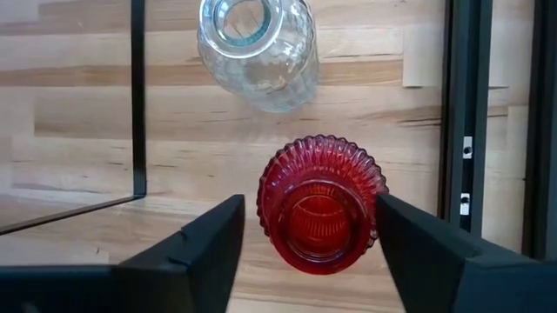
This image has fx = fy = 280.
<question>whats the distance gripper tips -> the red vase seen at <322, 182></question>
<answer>1.4 centimetres.</answer>
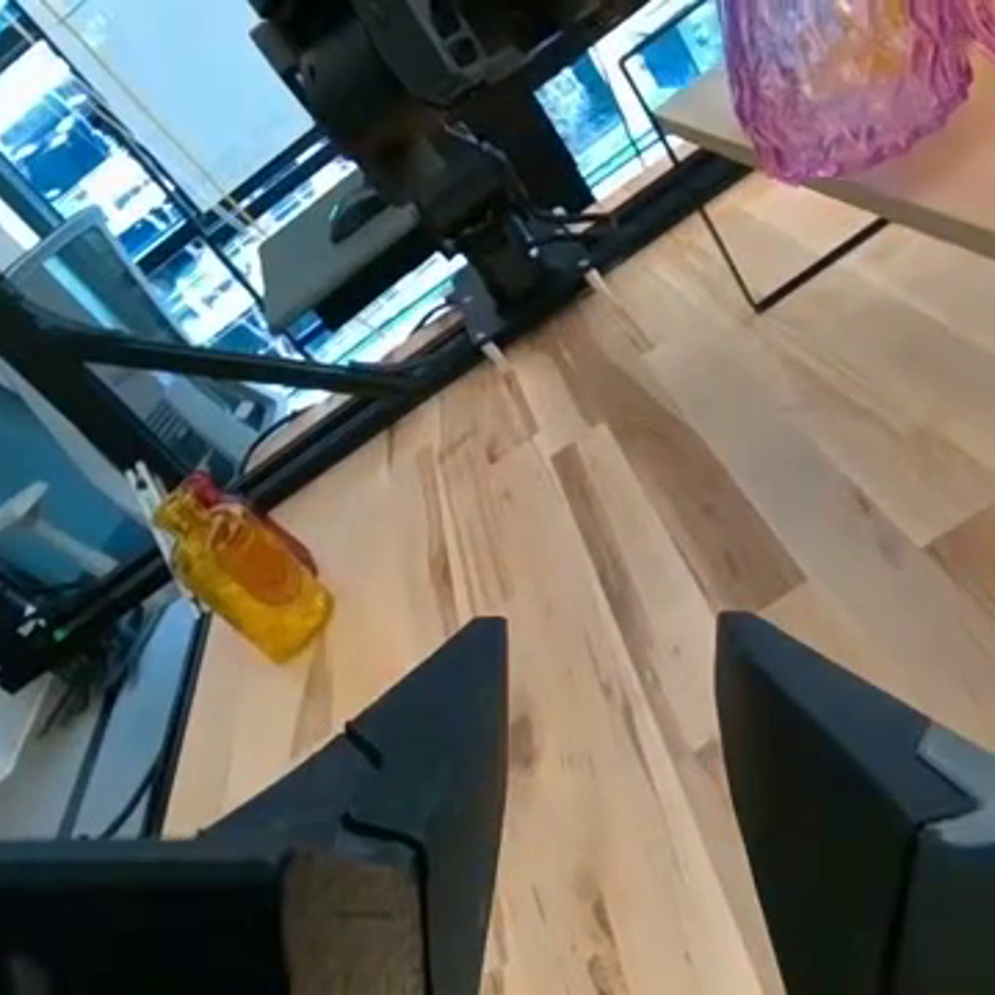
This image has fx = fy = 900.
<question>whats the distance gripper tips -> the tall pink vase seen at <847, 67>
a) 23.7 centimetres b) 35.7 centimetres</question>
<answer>a</answer>
